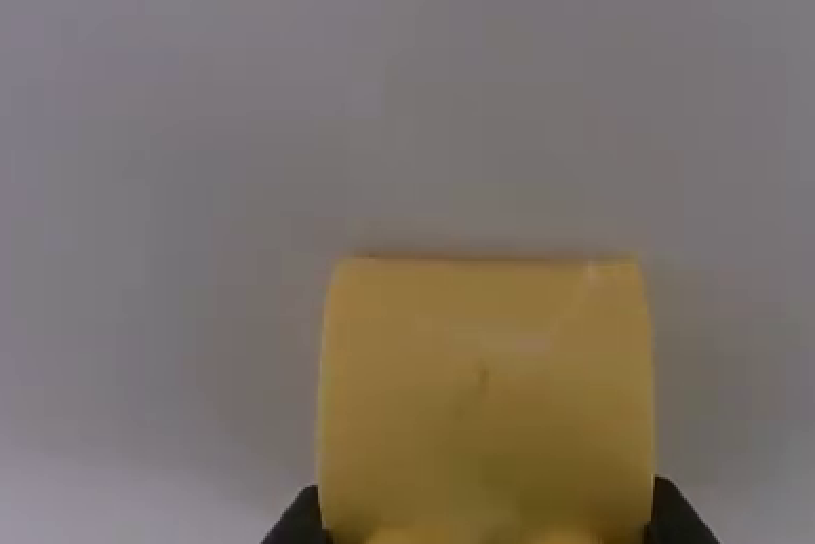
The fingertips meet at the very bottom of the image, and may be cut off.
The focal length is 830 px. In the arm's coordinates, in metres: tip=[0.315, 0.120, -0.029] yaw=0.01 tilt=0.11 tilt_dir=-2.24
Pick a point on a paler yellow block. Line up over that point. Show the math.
Paler yellow block: pixel (489, 397)
Spot straight below the gripper: (490, 530)
Gap right in the picture ≈ 0.000 m
Gap up in the picture ≈ 0.026 m
Picture right, in the arm's axes = (cos(yaw), sin(yaw)) = (cos(0.01), sin(0.01)) = (1.000, 0.010)
Picture up, in the arm's axes = (-sin(yaw), cos(yaw)) = (-0.010, 1.000)
Move = gap right × picture right + gap up × picture up = 0.000 × (1.000, 0.010) + 0.026 × (-0.010, 1.000) = (0.000, 0.026) m
New position = tip + move = (0.315, 0.120) + (0.000, 0.026) = (0.315, 0.146) m
Length of the move = √(0.000² + 0.026²) = 0.026 m
Lined up to begin with (within 0.02 m)? 0.026 ≥ 0.02, so no
